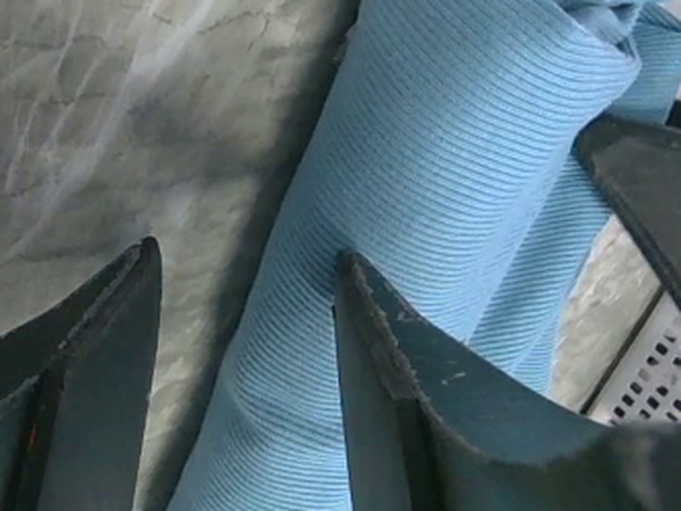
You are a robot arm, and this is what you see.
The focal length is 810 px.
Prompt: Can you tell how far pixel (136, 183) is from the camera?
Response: 143 mm

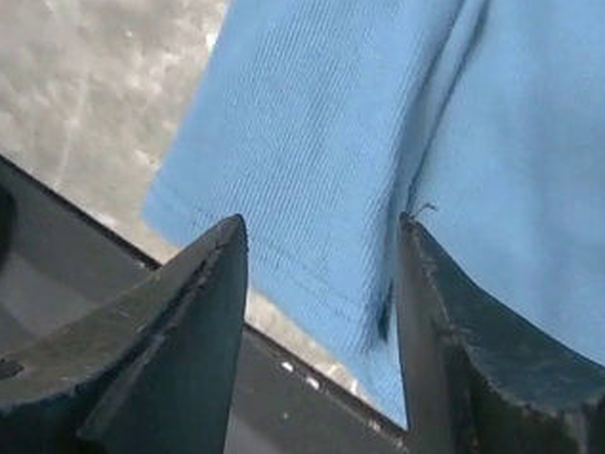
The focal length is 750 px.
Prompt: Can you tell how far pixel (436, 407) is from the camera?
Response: 88 mm

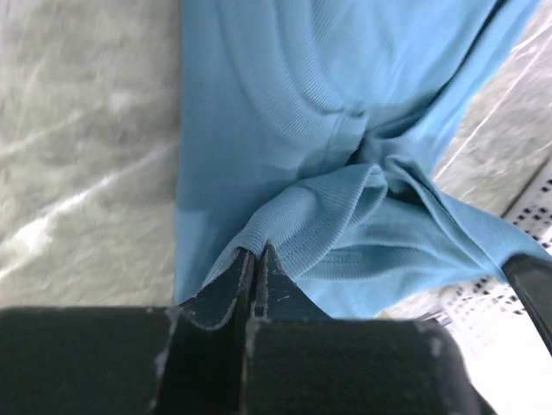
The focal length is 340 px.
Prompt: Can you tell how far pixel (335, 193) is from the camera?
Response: 167 mm

